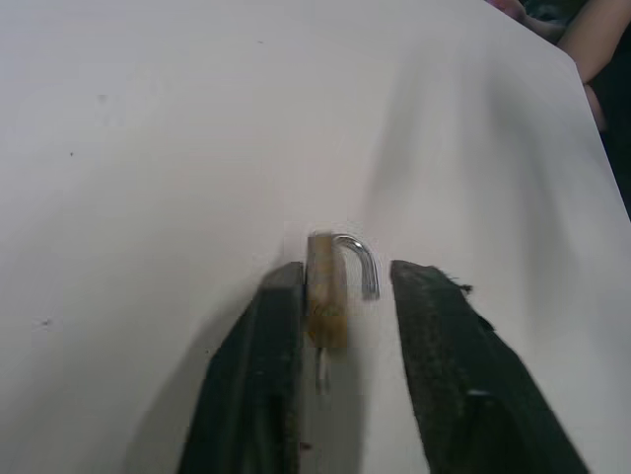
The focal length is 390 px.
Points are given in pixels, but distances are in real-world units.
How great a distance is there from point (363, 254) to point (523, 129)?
7.38 inches

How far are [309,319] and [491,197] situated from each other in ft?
0.44

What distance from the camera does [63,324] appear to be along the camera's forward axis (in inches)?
3.38

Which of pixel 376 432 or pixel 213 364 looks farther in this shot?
pixel 376 432

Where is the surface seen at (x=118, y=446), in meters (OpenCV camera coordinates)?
(-0.039, 0.042, 0.077)

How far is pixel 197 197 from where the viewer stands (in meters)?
0.12

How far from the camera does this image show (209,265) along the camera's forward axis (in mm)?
107

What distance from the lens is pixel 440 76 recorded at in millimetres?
246

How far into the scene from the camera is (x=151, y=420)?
0.267ft

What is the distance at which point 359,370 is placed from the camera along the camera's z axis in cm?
10.3

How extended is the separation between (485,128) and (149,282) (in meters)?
0.21

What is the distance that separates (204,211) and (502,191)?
5.93 inches

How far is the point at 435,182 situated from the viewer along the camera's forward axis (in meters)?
0.17

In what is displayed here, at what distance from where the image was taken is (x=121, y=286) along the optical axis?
0.311ft

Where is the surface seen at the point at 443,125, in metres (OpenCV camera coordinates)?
(0.069, -0.061, 0.210)

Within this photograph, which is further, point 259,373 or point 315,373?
point 315,373

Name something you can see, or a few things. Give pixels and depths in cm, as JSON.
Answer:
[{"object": "brass padlock", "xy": [325, 290], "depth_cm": 9.2}, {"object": "thin metal stem", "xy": [322, 373], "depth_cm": 10.0}]

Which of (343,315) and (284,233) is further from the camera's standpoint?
(284,233)
